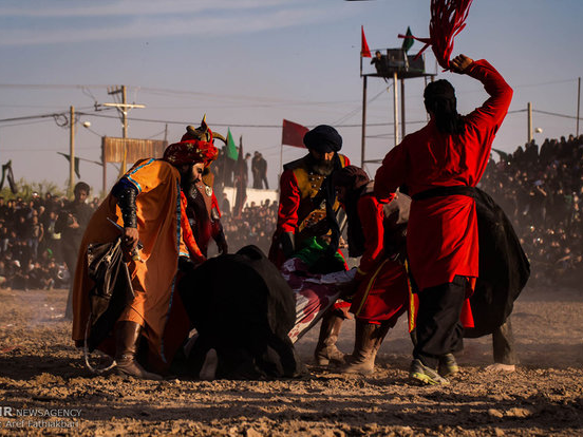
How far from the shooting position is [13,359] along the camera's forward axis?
683 cm

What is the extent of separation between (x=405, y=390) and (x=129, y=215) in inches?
84.6

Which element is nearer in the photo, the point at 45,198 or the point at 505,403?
the point at 505,403

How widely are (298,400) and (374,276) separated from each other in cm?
159

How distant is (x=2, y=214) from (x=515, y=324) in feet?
45.8

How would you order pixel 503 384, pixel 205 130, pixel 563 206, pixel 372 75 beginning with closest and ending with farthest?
pixel 503 384 → pixel 205 130 → pixel 563 206 → pixel 372 75

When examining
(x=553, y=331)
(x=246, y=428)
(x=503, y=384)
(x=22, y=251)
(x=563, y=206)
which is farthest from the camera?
(x=22, y=251)

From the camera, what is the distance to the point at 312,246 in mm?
6446

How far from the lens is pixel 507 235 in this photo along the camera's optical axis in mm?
5857

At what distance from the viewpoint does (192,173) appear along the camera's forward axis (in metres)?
6.28

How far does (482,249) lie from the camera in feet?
19.0

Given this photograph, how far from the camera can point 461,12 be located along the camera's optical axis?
5.52m

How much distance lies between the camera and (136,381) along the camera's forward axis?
5.42 metres

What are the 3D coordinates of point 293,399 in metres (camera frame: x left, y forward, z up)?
(-0.01, 4.64, -1.02)

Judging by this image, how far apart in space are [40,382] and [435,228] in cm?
278

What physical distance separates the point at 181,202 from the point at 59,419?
2389 mm

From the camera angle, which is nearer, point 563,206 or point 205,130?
point 205,130

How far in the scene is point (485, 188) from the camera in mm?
20444

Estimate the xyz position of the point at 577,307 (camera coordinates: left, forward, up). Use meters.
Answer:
(-4.52, 13.10, -1.41)

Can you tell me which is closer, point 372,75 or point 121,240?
point 121,240

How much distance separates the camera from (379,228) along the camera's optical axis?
19.2 ft

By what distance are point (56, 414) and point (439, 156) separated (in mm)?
2749

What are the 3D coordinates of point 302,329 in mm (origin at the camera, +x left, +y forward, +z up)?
(-79, 5918, -797)
